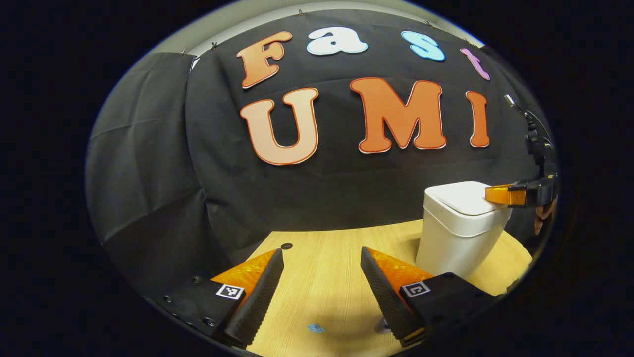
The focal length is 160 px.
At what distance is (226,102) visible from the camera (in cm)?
55.3

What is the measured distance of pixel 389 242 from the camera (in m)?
0.52

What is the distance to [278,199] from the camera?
65.1cm

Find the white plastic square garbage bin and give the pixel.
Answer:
(458,233)

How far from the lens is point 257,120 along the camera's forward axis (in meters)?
0.55

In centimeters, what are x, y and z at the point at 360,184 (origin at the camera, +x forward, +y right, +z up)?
(57.6, 16.1, -0.9)

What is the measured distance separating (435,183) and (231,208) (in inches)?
35.53

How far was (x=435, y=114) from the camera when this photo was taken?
0.42 m

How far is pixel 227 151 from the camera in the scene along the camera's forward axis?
1.994 feet

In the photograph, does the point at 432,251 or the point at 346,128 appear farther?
the point at 346,128

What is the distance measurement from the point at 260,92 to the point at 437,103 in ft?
2.27

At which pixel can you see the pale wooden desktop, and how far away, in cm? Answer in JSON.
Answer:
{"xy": [326, 277], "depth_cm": 40.5}

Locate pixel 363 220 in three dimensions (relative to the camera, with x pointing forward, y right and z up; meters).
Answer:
(0.626, 0.190, -0.182)

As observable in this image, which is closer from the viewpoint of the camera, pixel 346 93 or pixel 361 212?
pixel 346 93

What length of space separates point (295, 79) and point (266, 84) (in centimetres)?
12.3

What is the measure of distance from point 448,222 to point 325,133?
47.8 cm

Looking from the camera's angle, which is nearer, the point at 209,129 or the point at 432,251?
the point at 432,251

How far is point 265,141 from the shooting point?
1.903ft

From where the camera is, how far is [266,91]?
505 millimetres
